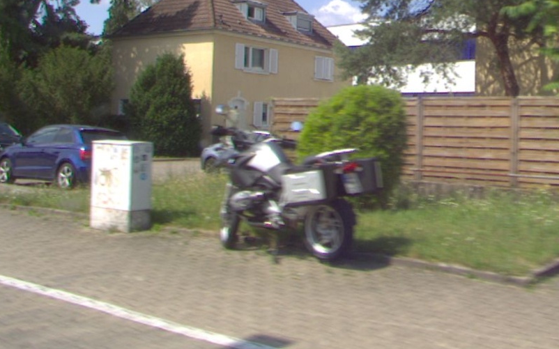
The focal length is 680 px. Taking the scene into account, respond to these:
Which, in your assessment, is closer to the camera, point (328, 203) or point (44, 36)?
point (328, 203)

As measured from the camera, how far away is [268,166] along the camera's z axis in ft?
23.9

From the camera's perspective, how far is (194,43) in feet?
122

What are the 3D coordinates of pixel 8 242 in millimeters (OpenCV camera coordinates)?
(-3007, 714, 8714)

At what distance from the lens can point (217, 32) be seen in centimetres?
3625

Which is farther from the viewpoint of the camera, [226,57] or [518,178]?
[226,57]

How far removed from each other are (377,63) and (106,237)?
1682 cm

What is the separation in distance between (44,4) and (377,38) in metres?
25.5

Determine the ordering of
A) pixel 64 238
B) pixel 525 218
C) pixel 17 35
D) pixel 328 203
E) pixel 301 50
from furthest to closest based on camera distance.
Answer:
pixel 301 50 → pixel 17 35 → pixel 64 238 → pixel 525 218 → pixel 328 203

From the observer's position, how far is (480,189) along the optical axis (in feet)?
35.2

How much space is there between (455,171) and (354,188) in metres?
4.90

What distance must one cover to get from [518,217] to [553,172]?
1.99 metres

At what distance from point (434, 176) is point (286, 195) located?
5215mm

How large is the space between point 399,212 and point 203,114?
28391 mm

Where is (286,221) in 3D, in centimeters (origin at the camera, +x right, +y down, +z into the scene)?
(10, 45, 704)

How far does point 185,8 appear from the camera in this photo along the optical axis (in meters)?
39.2

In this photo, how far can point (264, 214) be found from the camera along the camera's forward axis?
737 cm

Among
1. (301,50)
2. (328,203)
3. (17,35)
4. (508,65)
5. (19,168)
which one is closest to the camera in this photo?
(328,203)

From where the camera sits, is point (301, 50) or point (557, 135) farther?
point (301, 50)

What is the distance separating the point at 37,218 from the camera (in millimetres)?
10495

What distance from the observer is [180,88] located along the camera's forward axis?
34661 mm

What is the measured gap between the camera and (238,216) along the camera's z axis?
7702mm

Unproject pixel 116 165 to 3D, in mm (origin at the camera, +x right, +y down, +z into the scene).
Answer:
(-2008, -139, 9308)
